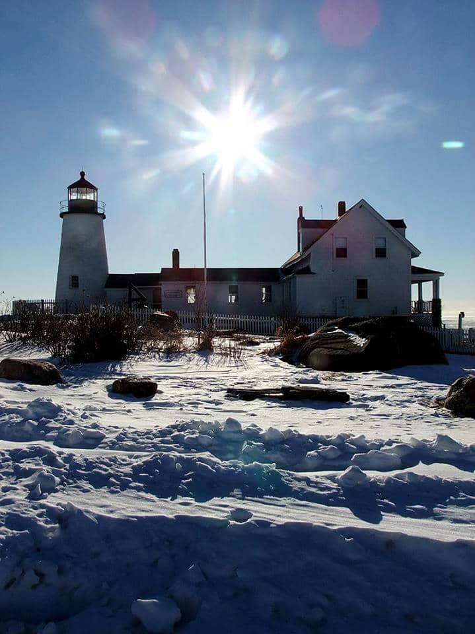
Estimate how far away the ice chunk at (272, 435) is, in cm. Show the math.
Opposite edges: (262, 436), (284, 436)
Real span ≈ 22.2 cm
Apparent span = 284 - 262 = 22 px
Focal length ≈ 460 px
Depth = focal length * real span / apparent span = 460 * 22.2 / 22 = 464.2 cm
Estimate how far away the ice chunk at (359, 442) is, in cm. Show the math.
Opposite edges: (348, 442), (367, 442)
Real span ≈ 18.9 cm
Apparent span = 367 - 348 = 19 px
Depth = focal length * real span / apparent span = 460 * 18.9 / 19 = 457.6 cm
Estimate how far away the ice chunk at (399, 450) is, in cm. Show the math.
Opposite edges: (380, 449), (413, 449)
Real span ≈ 32.5 cm
Apparent span = 413 - 380 = 33 px
Depth = focal length * real span / apparent span = 460 * 32.5 / 33 = 453.0 cm
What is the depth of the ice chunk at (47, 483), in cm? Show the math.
Opposite edges: (36, 481), (60, 481)
Real span ≈ 19.5 cm
Apparent span = 60 - 36 = 24 px
Depth = focal length * real span / apparent span = 460 * 19.5 / 24 = 373.8 cm
